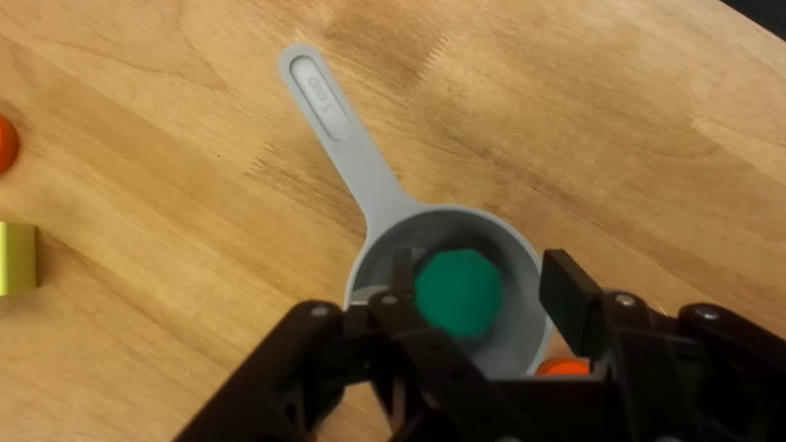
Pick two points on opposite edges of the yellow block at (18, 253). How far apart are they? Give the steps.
Actual size: about 3.3 cm
Endpoints: (18, 224), (18, 292)
Size in pixels = 292 - 224 = 68 px
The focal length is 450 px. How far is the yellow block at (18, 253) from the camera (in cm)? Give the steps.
Distance from the camera = focal length * actual size / size in pixels = 450 * 3.3 / 68 = 21.8 cm
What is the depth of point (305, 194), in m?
0.24
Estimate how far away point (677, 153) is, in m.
0.25
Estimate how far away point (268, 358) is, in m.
0.10
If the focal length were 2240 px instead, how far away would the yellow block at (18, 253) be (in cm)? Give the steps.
Distance from the camera = focal length * actual size / size in pixels = 2240 * 3.3 / 68 = 108.7 cm
